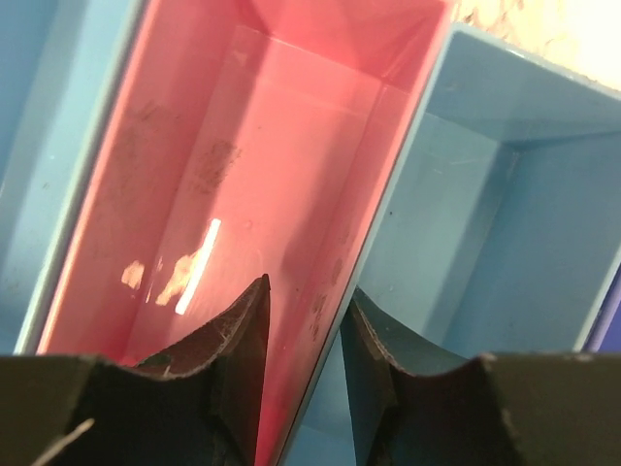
Operator: Order the point at (58, 309) and the point at (38, 21) by distance to the camera: which is closest?
Robot: the point at (58, 309)
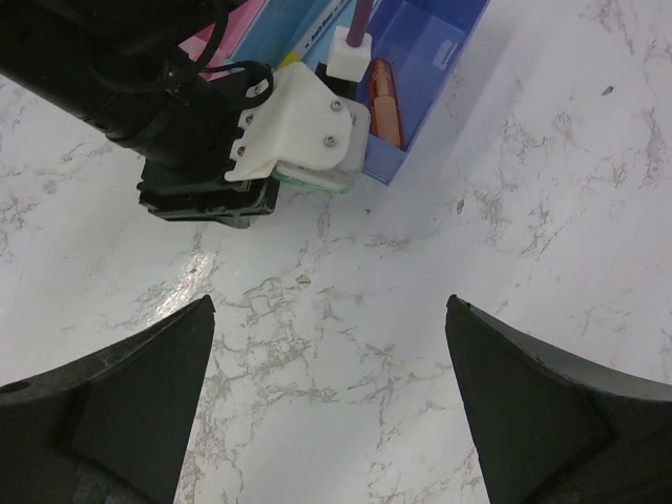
Operator: Order the point at (316, 162) and the point at (380, 29) by distance to the camera: which is closest?
Robot: the point at (316, 162)
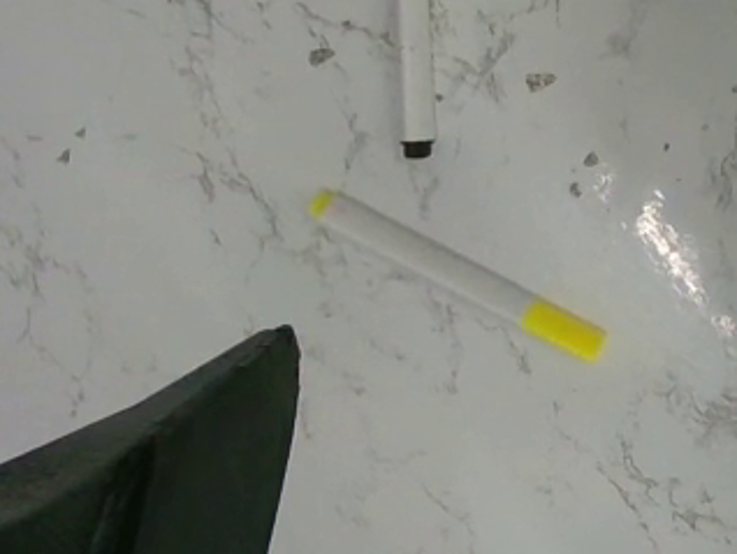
Operator: Order the point at (158, 369) and the point at (457, 212) by distance to the camera: which is closest?
Robot: the point at (457, 212)
